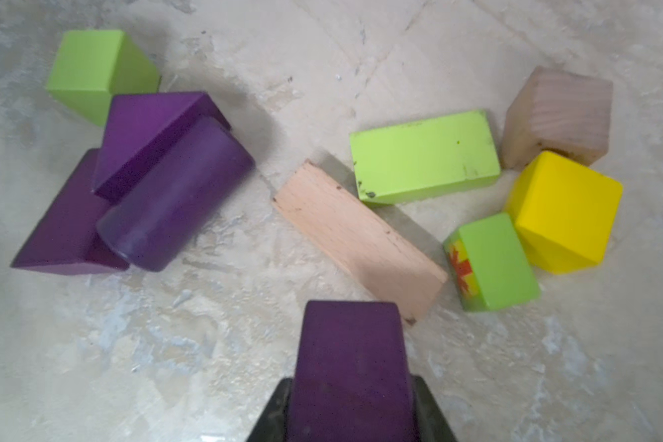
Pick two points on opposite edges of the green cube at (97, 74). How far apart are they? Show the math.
True size ≈ 4.0 cm
Edges: (65, 105), (133, 41)
Apparent size = √((133 - 65)² + (105 - 41)²) = 93 px
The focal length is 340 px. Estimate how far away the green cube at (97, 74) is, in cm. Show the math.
Distance = focal length × true size / apparent size = 340 × 4.0 / 93 = 14.6 cm
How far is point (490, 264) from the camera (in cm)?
11.6
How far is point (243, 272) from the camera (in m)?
0.15
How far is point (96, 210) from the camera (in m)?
0.14
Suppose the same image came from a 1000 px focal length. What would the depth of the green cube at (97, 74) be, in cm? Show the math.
Distance = focal length × true size / apparent size = 1000 × 4.0 / 93 = 43.0 cm
